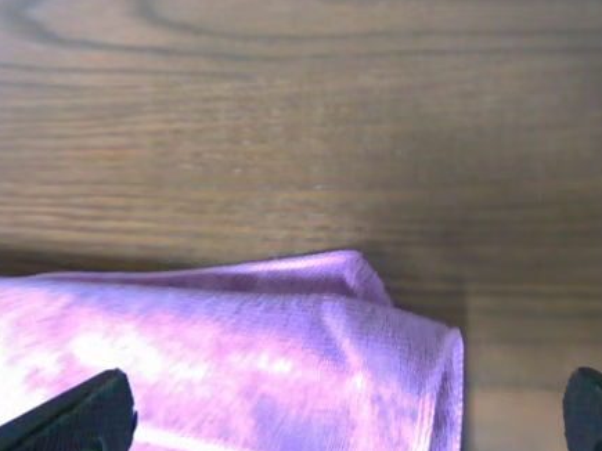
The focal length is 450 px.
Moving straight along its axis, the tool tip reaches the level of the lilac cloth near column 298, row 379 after 0.06 meters.
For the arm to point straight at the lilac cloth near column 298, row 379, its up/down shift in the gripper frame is 0.05 meters down.
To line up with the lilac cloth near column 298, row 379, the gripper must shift left.
